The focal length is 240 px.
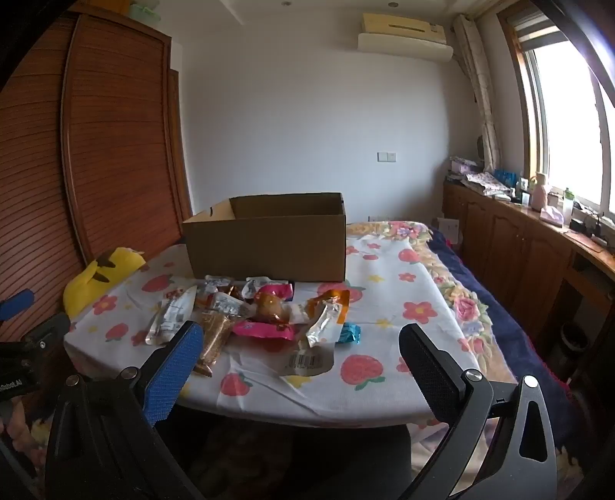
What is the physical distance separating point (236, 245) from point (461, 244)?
6.361 feet

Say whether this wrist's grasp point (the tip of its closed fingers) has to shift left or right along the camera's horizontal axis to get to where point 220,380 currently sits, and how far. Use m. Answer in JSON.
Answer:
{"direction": "left", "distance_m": 0.094}

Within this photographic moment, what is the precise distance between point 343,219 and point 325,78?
2011 millimetres

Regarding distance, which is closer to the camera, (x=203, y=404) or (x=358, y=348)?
(x=203, y=404)

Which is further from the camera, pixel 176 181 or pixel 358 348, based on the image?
pixel 176 181

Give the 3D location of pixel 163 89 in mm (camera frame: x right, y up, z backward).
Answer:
(-795, 959, -942)

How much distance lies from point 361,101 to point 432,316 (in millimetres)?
2071

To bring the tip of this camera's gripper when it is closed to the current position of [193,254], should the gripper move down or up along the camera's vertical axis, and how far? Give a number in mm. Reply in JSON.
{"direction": "up", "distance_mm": 39}

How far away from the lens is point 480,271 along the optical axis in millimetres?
1402

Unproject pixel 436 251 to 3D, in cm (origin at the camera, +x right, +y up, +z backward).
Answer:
(72.2, 2.0, -112.3)

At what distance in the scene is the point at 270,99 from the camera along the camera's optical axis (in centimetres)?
181.6

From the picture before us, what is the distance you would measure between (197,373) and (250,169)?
214.9 cm

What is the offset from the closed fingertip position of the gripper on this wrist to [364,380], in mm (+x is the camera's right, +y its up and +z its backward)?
(68, -101, -97)

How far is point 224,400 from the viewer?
209 mm

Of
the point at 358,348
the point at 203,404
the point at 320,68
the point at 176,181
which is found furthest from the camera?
the point at 320,68

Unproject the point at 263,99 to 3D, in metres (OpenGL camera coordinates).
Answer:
(-0.349, 1.429, -1.824)

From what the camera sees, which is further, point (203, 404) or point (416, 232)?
point (416, 232)

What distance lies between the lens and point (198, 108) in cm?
188.7

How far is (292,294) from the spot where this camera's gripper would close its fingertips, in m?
0.237

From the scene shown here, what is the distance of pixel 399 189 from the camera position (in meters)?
2.035

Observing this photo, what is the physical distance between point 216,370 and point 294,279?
0.747 feet

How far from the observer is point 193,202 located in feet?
7.652

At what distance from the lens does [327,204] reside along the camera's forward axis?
59.6 cm

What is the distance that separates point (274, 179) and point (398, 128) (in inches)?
49.48

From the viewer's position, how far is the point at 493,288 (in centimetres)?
122.5

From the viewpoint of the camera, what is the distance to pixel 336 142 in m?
1.937

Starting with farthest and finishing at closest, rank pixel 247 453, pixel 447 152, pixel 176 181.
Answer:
pixel 447 152
pixel 176 181
pixel 247 453
